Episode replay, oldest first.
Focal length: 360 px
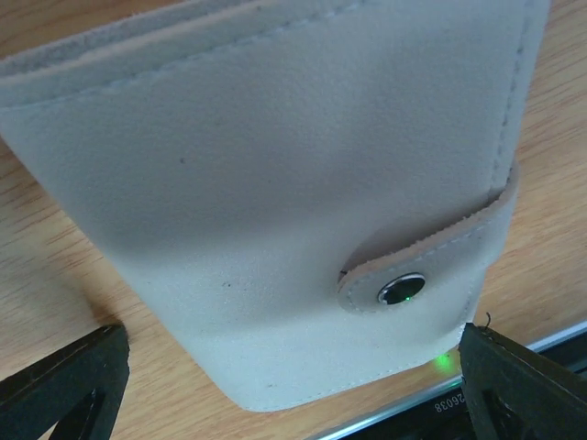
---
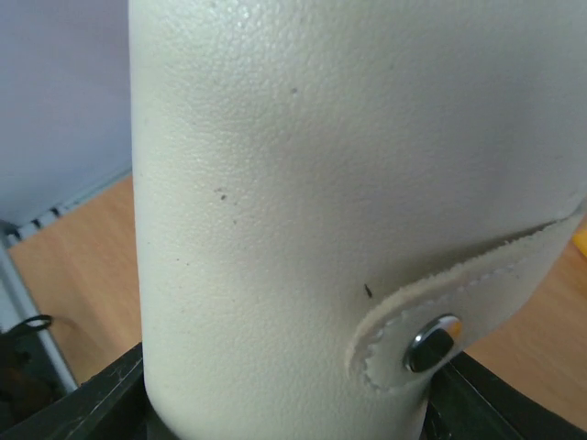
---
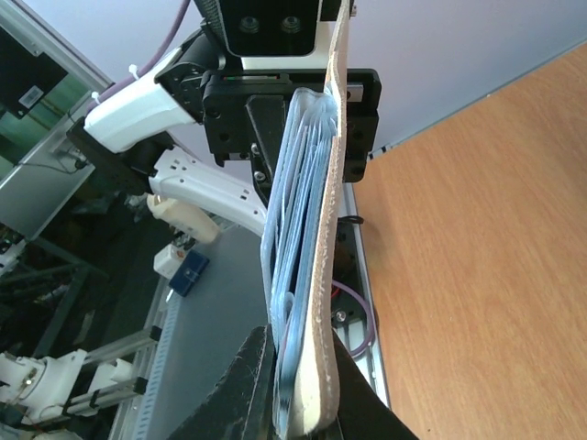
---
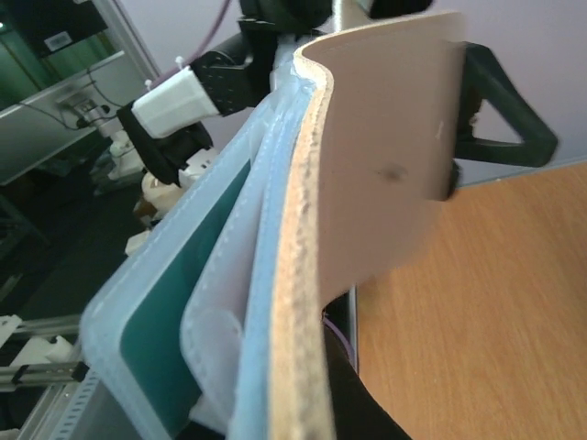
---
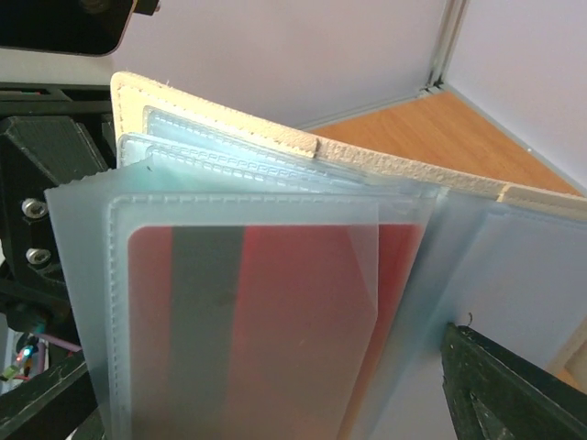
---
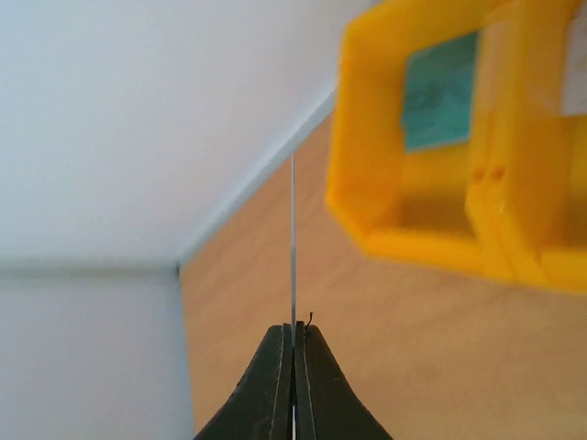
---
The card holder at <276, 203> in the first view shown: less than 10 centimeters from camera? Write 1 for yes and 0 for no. 1
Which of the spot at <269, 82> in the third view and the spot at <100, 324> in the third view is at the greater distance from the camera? The spot at <100, 324> in the third view.
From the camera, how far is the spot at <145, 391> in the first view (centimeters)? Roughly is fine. Roughly 11 centimeters.
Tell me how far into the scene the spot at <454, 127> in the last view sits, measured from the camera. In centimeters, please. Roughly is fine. Roughly 26 centimeters.
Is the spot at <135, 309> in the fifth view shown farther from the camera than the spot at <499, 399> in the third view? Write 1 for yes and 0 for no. 0
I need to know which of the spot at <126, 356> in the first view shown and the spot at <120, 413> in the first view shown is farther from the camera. The spot at <120, 413> in the first view shown.
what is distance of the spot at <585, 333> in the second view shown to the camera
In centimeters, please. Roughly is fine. Roughly 39 centimeters.
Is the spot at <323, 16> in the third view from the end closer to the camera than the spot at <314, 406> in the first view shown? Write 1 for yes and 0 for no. 0
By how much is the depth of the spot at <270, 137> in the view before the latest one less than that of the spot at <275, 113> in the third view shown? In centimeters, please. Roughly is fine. 11 centimeters.
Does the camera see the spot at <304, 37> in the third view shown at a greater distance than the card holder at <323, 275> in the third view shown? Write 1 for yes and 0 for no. 1
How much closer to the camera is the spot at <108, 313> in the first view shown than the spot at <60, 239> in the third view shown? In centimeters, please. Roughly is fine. 405 centimeters.
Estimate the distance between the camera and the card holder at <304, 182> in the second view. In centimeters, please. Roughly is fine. Roughly 4 centimeters.
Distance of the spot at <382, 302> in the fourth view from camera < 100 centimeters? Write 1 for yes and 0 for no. 1
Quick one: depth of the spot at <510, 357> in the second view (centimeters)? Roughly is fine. Roughly 38 centimeters.
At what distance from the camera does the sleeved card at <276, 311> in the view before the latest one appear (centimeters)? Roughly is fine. Roughly 7 centimeters.
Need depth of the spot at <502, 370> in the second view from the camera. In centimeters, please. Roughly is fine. Roughly 38 centimeters.
